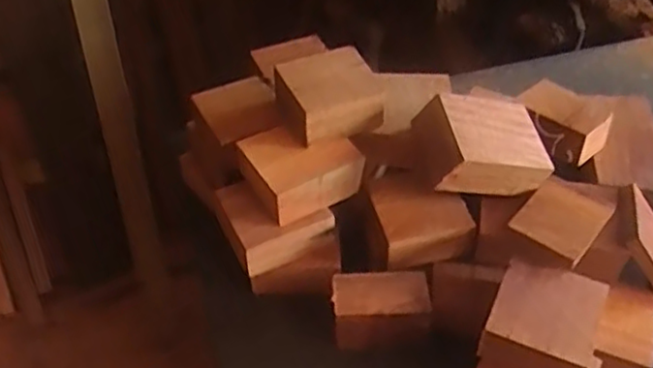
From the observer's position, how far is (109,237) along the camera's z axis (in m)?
1.437

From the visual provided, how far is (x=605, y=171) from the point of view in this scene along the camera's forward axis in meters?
0.451

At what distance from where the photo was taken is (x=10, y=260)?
1476 mm

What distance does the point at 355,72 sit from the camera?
1.441ft

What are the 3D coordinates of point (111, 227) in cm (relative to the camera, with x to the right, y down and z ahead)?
(-44.5, 8.9, 143.3)

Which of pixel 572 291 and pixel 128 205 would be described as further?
pixel 128 205

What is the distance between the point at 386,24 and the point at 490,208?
0.866 meters

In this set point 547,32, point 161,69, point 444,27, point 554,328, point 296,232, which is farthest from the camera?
point 161,69

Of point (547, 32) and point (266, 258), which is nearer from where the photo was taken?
point (266, 258)

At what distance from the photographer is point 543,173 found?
414 mm

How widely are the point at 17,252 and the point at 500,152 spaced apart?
1.312 meters

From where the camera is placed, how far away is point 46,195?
1.392 meters

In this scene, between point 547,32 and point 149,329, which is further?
point 149,329

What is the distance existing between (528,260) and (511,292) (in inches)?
0.99

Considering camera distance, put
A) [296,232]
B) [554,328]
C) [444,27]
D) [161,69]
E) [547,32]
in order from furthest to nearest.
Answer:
[161,69], [444,27], [547,32], [296,232], [554,328]

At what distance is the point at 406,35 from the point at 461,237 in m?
0.909

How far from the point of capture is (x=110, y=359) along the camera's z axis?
135.6 centimetres

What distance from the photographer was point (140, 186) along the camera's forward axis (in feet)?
4.522

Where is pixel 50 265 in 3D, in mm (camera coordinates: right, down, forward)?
(-585, 174, 1467)

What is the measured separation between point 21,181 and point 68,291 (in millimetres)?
253

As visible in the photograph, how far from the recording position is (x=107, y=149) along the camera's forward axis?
1324 millimetres

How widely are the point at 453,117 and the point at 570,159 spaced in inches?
3.67

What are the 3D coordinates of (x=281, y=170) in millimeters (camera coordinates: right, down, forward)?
(-27, -8, 415)
